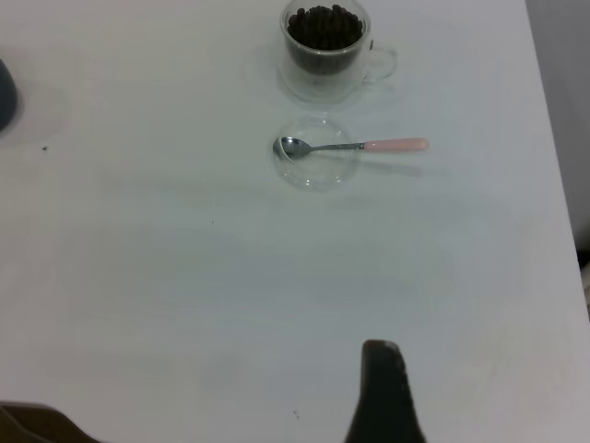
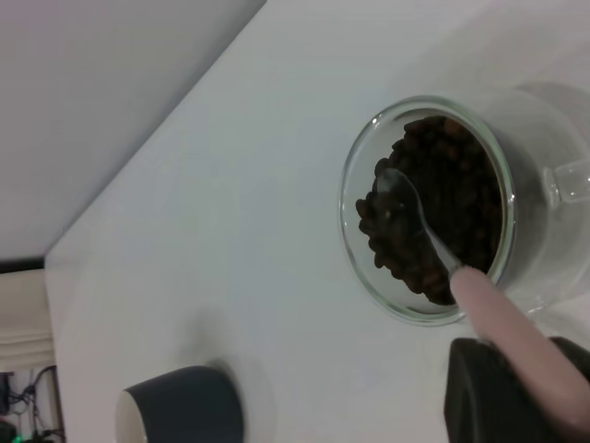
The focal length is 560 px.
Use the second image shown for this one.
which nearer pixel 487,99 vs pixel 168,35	pixel 487,99
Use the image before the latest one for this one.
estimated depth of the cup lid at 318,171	54.6 cm
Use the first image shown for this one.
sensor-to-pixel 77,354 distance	45.2 cm
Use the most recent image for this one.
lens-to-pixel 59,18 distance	41.4 cm
